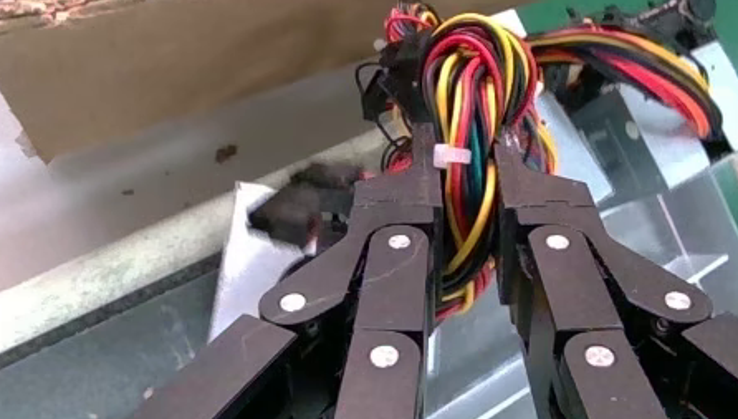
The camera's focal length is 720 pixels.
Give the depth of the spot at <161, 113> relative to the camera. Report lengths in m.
0.411 meters
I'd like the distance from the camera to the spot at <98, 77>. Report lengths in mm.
334 millimeters
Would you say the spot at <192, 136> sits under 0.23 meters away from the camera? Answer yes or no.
no
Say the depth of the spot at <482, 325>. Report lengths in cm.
50.9 centimeters
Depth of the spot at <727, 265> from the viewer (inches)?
20.7 inches
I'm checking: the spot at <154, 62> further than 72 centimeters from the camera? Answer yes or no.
no
